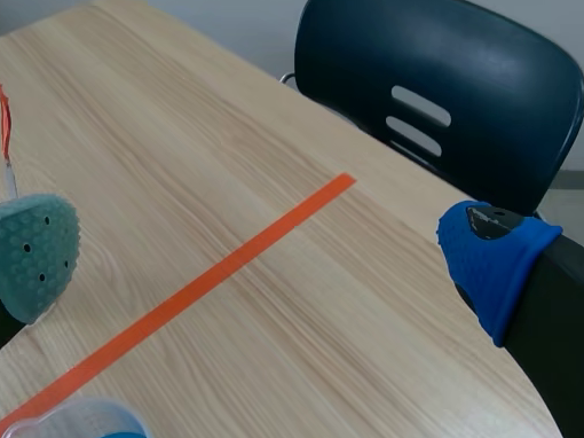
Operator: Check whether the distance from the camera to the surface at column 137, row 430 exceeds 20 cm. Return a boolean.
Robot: True
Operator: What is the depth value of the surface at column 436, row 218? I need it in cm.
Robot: 43.3
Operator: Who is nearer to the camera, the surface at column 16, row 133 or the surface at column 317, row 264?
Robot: surface at column 317, row 264
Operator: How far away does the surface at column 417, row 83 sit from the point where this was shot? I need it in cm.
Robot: 60.7
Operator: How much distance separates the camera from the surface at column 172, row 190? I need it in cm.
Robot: 49.6
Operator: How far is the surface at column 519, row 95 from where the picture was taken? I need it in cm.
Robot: 49.1
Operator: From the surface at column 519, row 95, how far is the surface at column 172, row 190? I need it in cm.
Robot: 40.2
